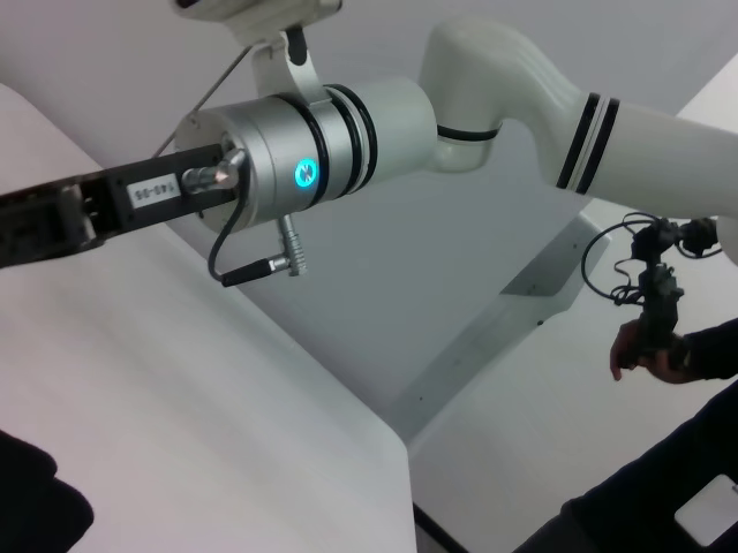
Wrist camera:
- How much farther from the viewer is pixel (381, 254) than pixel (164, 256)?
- 0.108 m
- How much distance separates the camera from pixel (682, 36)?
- 0.714 m
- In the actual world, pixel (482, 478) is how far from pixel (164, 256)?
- 1.806 m
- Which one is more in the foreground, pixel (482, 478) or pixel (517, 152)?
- pixel (517, 152)
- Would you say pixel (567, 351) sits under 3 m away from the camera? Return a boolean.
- true
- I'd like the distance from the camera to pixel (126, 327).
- 0.478 m
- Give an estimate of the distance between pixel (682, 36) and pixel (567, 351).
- 1.528 m
